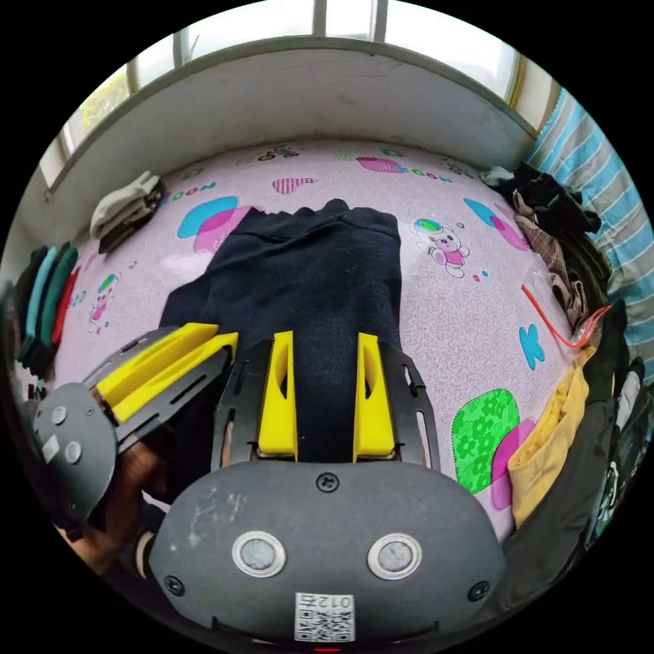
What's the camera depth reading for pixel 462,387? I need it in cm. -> 21.5
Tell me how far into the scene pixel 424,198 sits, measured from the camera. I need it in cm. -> 38.4
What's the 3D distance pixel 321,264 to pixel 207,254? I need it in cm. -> 22.8
